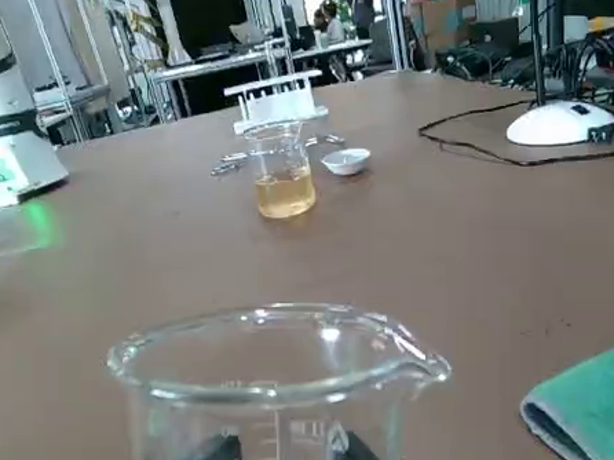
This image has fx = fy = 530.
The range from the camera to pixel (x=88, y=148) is 1.515 m.
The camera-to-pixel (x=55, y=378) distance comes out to 0.395 m.
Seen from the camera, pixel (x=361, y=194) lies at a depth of 0.652 m.
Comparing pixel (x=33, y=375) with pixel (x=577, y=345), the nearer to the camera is pixel (x=577, y=345).
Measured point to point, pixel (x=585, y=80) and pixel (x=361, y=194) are 0.597 m apart.
